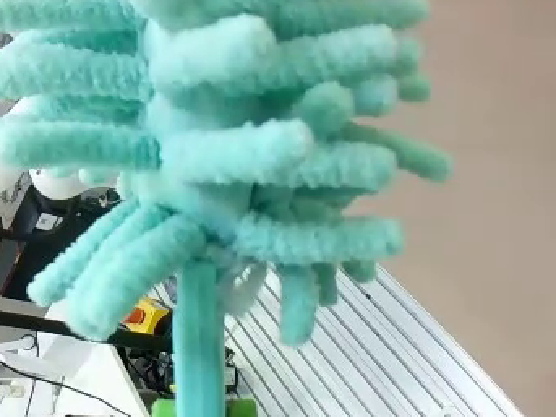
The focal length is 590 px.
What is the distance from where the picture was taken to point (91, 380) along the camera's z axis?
1141 mm

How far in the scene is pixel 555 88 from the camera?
62.5 centimetres

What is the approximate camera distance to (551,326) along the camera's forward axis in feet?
1.845

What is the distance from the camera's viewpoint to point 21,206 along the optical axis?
7.979 ft

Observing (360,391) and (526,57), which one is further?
(360,391)

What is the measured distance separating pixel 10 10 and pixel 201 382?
0.080m

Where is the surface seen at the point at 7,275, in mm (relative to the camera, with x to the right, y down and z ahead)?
(-1184, 276, 2366)

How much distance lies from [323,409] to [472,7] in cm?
63.1

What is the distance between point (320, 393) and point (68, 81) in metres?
0.864

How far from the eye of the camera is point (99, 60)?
10.0cm

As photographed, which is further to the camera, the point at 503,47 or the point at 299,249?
the point at 503,47

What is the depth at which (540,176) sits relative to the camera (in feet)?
2.019

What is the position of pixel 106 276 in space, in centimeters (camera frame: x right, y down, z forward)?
(-3.0, 1.2, 9.9)

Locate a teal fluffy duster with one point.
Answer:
(198, 91)

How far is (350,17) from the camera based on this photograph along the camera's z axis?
10.6 centimetres

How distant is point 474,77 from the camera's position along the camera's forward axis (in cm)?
70.3

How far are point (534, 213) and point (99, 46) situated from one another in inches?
23.64

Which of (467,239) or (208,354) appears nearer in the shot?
(208,354)
